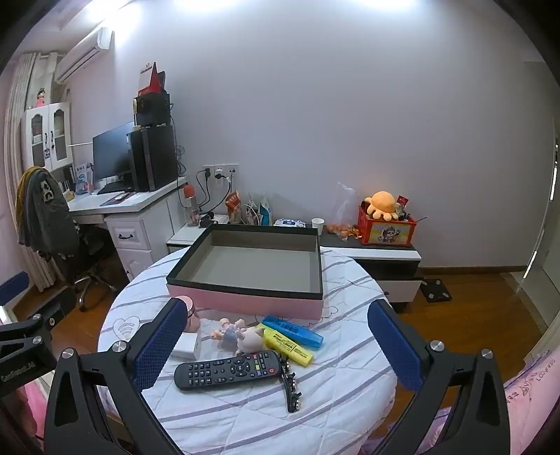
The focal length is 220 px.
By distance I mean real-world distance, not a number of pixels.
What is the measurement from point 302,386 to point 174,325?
0.23 metres

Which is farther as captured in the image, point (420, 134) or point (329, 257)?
point (420, 134)

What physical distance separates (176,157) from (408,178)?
1529mm

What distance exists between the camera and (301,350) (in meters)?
0.28

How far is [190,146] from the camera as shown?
4.063 feet

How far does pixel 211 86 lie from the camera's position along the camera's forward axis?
103.9cm

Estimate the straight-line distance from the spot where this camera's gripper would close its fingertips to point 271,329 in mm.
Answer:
214

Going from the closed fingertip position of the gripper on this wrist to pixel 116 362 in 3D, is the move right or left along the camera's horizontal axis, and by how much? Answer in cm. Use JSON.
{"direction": "left", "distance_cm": 5.9}

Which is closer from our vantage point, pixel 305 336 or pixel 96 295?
pixel 305 336

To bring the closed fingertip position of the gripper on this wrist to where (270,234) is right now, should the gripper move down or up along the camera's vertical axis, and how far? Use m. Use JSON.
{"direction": "up", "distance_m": 0.050}

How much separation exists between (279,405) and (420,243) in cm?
156.6

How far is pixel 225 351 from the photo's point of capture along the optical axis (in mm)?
292

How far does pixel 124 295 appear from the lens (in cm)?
37.8

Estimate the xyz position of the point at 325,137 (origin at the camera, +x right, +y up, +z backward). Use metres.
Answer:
(0.284, 0.593, -1.127)

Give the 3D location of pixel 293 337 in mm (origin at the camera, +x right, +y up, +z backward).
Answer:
(26, -148, -305)

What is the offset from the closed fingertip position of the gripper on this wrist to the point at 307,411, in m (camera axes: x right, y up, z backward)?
(0.038, -0.175, -0.074)

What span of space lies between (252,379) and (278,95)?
129.4 centimetres

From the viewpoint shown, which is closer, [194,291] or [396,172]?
[194,291]

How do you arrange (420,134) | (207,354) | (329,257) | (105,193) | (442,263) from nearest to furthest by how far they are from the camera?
(207,354)
(329,257)
(420,134)
(105,193)
(442,263)

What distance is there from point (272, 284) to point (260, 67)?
1.23 m

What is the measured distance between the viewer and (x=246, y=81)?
1.01 meters

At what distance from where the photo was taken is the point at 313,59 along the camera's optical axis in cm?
90.8

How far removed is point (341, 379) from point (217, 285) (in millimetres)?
242

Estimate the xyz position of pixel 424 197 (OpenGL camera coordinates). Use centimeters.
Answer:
(99.8, 28.8, -119.3)

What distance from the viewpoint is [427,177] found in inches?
44.52

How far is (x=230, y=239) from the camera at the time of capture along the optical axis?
55.3 centimetres

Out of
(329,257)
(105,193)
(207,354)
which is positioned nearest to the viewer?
(207,354)
